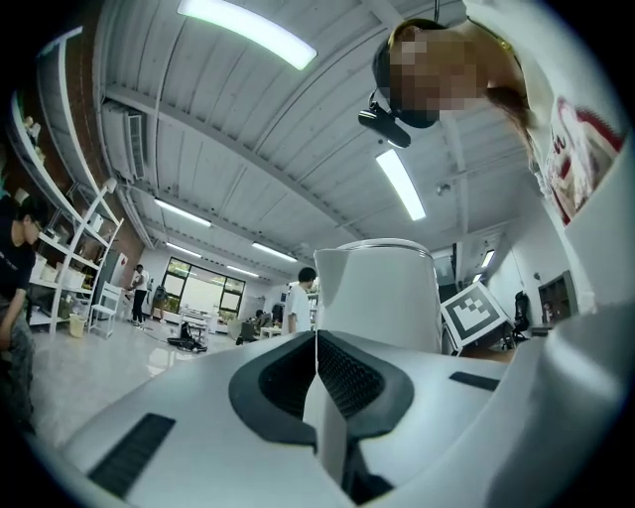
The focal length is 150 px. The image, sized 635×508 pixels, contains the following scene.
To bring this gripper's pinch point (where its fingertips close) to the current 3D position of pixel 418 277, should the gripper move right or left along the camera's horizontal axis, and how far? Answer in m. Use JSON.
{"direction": "right", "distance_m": 0.089}

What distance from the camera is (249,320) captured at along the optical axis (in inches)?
146.34

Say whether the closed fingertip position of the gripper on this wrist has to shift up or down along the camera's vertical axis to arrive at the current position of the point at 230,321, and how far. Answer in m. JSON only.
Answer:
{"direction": "down", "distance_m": 2.383}

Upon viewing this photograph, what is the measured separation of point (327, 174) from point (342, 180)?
0.769 feet

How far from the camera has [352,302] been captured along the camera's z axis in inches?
5.23

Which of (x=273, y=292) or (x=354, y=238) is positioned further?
(x=273, y=292)

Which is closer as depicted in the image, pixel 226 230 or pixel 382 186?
pixel 382 186

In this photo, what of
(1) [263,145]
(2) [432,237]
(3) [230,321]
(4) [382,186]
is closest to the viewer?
(1) [263,145]

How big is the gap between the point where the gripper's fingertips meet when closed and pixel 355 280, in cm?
5.0

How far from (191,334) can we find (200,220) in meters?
3.463

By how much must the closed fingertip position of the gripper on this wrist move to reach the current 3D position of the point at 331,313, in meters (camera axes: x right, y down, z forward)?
(0.008, 0.003, 0.033)

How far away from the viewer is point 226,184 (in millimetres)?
2150

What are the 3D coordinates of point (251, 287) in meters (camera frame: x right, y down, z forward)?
(-2.222, 1.081, 4.885)

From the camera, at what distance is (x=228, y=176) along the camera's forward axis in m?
2.011

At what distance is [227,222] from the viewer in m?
3.072

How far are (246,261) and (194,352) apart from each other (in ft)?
10.325

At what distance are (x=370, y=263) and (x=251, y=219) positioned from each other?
3.278m

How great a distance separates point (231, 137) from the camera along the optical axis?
1450mm

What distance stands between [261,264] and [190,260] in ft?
8.492

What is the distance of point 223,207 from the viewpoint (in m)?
2.672

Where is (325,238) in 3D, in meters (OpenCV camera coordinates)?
(0.226, -0.400, 3.439)

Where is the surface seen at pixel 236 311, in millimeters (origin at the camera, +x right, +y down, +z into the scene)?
(-2752, 1915, 4688)

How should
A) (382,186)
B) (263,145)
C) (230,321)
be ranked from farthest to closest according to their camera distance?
1. (230,321)
2. (382,186)
3. (263,145)

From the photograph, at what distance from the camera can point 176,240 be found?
364.5 cm

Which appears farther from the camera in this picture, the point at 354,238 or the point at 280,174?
the point at 354,238

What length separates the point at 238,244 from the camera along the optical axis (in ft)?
13.151

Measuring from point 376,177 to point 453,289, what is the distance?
6599 millimetres
